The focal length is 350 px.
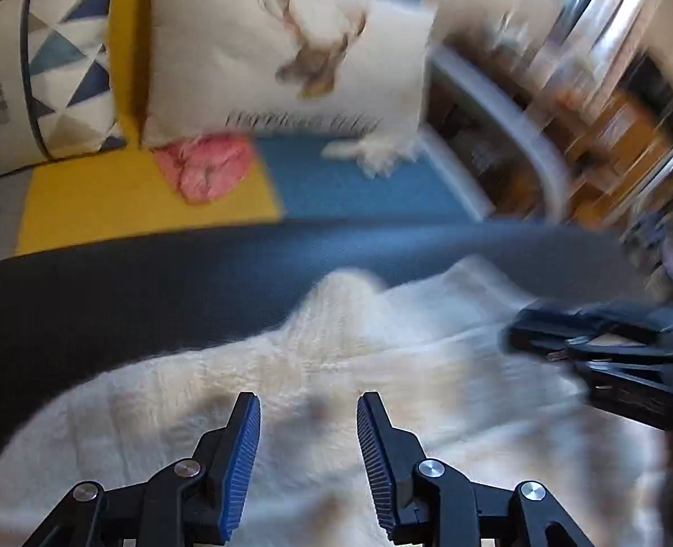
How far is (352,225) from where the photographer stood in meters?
0.22

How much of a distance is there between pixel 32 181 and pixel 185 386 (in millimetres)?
525

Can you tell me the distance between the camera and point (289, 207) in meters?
0.49

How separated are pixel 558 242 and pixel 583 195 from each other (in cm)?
90.1

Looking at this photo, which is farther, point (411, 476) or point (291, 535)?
point (291, 535)

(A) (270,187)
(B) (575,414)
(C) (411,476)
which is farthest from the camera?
(A) (270,187)

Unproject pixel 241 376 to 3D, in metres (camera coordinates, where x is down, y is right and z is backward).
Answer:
(0.041, -0.038, -0.132)

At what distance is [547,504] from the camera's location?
5.7 cm

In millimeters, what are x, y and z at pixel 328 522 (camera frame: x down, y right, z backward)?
(94, -1, -108)

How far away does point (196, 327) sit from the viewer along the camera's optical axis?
15.0 centimetres

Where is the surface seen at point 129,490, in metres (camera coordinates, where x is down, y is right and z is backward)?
(0.053, -0.051, -0.063)

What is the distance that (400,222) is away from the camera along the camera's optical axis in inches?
9.38

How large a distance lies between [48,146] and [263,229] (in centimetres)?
45.9

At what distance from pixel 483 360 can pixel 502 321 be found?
0.114ft

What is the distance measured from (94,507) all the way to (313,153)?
582mm

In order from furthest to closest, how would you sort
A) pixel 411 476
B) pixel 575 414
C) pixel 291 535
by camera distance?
pixel 575 414
pixel 291 535
pixel 411 476

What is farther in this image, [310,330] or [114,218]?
[114,218]

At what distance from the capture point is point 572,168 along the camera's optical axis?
0.93 m

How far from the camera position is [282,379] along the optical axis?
137 mm

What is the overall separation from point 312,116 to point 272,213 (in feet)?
0.65

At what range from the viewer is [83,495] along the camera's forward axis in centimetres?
5.3

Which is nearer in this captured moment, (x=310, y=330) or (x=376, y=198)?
(x=310, y=330)

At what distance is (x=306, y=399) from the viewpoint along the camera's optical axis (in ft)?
0.45
